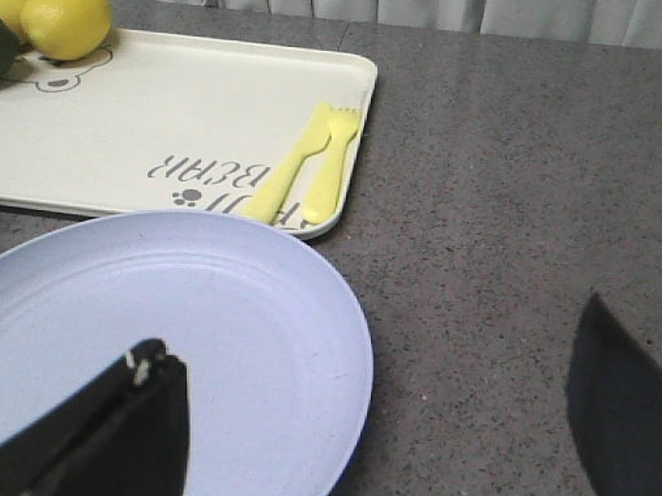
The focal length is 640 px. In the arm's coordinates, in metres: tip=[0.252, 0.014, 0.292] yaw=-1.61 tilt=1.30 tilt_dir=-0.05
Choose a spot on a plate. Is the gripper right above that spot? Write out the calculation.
Plate: at (264, 323)
Spot straight below the gripper: below the image
Gap right in the image ≈ -0.056 m
Gap up in the image ≈ 0.172 m
Image right, in the arm's axes = (cos(yaw), sin(yaw)) = (cos(-1.61), sin(-1.61)) = (-0.039, -0.999)
Image up, in the arm's axes = (-sin(yaw), cos(yaw)) = (0.999, -0.039)
Move = gap right × image right + gap up × image up = -0.056 × (-0.039, -0.999) + 0.172 × (0.999, -0.039) = (0.174, 0.049) m
Target = tip + move = (0.252, 0.014) + (0.174, 0.049) = (0.426, 0.063) m
Length of the move = √(0.174² + 0.049²) = 0.181 m
Lined up (within 0.02 m)? 0.181 ≥ 0.02, so no
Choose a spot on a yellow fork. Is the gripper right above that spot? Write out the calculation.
Yellow fork: at (345, 120)
Spot straight below the gripper: below the image
Gap right in the image ≈ -0.016 m
Gap up in the image ≈ 0.378 m
Image right, in the arm's axes = (cos(yaw), sin(yaw)) = (cos(-1.61), sin(-1.61)) = (-0.039, -0.999)
Image up, in the arm's axes = (-sin(yaw), cos(yaw)) = (0.999, -0.039)
Move = gap right × image right + gap up × image up = -0.016 × (-0.039, -0.999) + 0.378 × (0.999, -0.039) = (0.378, 0.001) m
Target = tip + move = (0.252, 0.014) + (0.378, 0.001) = (0.630, 0.015) m
Length of the move = √(0.378² + 0.001²) = 0.378 m
Lined up (within 0.02 m)? 0.378 ≥ 0.02, so no
